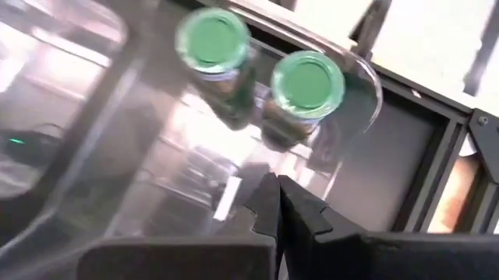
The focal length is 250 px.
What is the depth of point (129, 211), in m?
0.26
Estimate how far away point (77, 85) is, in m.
0.29
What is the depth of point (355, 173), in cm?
27.0
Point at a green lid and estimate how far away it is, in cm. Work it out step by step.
Location: (307, 77)
Endpoints: (307, 51), (307, 117)
Apparent span = 117 − 51 = 66 px
Real span ≈ 4.1 cm
Depth = focal length × real span ÷ apparent span = 250 × 4.1 ÷ 66 = 15.5 cm
